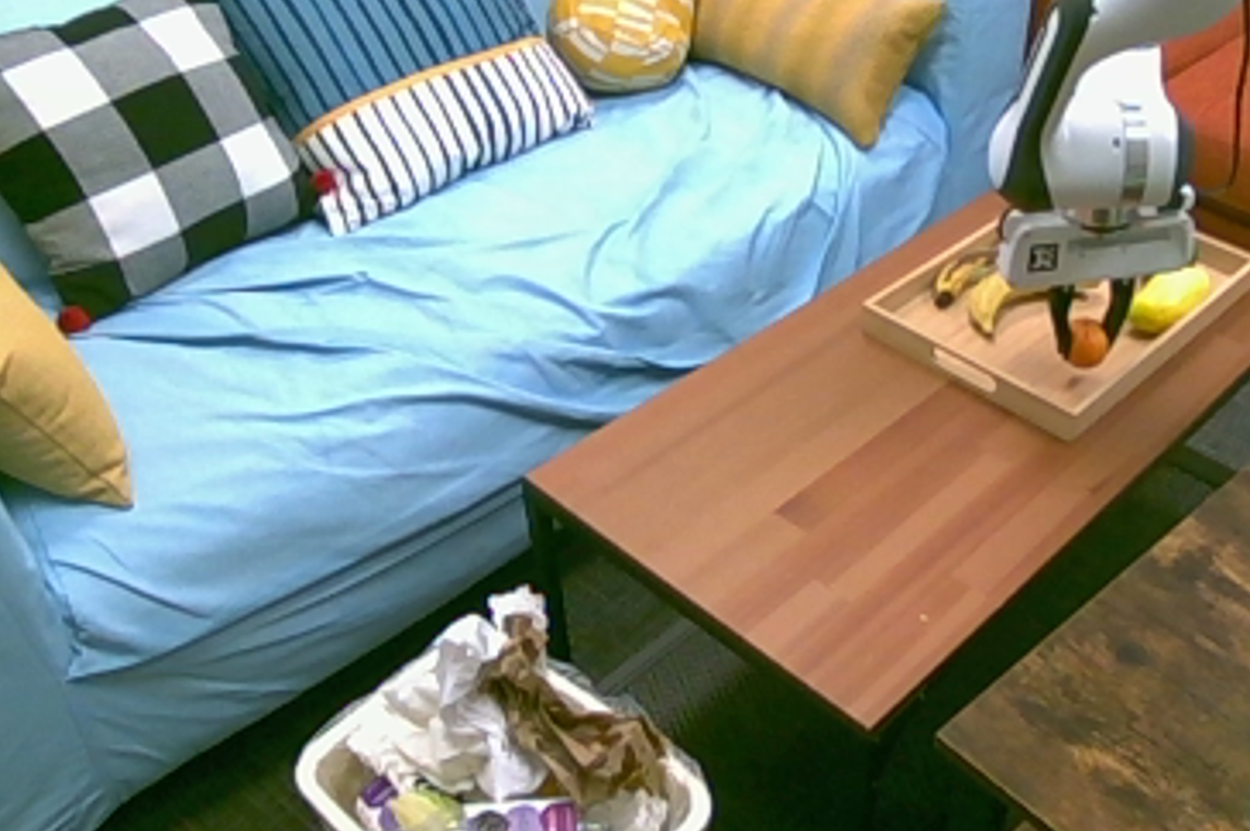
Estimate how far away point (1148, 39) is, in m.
1.06
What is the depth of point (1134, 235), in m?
1.37
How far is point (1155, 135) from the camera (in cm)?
119.3
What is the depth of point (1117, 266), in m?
1.38
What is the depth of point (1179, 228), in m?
1.37
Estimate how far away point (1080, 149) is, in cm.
118.7
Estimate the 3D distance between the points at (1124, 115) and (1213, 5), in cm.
18.6
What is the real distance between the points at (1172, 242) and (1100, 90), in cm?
20.6
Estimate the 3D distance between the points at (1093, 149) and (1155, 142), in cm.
5.5
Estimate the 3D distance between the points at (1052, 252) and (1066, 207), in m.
0.16
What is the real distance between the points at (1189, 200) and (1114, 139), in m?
0.19
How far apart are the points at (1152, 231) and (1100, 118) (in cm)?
21.2
